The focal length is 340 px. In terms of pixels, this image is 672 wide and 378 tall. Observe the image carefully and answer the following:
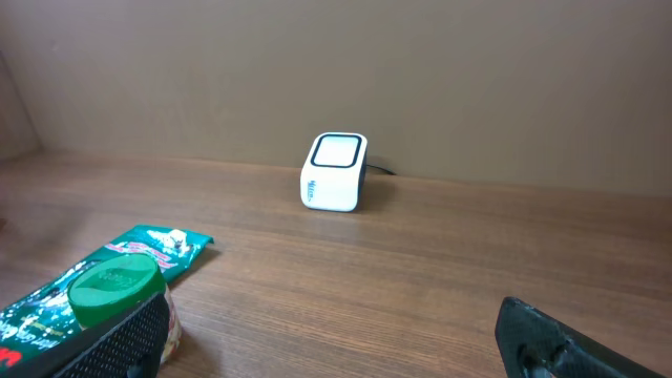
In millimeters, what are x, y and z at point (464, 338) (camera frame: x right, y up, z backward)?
(119, -137, -307)

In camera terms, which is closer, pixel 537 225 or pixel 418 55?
pixel 537 225

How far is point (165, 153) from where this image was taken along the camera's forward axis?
793 millimetres

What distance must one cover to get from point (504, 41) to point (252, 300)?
500mm

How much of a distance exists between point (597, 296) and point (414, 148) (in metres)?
0.348

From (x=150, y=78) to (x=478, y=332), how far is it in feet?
2.453

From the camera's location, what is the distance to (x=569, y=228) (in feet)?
1.518

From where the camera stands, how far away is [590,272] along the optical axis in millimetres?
380

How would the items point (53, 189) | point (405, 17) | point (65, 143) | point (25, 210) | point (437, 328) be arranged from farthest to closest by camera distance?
point (65, 143), point (53, 189), point (25, 210), point (405, 17), point (437, 328)

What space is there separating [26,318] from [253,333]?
0.221 meters

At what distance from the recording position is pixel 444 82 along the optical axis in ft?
1.811

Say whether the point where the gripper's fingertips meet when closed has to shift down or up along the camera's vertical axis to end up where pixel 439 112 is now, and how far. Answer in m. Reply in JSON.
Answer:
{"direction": "up", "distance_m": 0.161}

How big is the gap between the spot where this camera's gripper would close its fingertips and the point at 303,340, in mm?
242

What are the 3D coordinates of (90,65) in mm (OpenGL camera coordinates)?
(-532, 268, -741)

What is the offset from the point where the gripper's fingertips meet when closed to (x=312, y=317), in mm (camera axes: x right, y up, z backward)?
(-20, -94, -241)

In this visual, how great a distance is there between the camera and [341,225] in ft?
1.618

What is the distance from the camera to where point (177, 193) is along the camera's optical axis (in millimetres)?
613

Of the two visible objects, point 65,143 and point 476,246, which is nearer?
point 476,246

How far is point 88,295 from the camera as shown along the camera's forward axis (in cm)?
25.4

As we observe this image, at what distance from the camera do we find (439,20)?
515 millimetres

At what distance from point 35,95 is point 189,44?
0.492m

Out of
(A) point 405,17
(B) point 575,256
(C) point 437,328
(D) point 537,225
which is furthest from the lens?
(A) point 405,17

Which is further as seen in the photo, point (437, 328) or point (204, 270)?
point (204, 270)

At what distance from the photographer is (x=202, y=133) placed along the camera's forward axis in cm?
73.6

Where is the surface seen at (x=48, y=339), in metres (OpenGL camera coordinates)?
(-0.255, -0.137, -0.303)

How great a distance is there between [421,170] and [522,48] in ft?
0.810

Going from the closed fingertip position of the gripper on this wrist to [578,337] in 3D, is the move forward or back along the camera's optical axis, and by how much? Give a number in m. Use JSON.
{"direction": "back", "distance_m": 0.026}
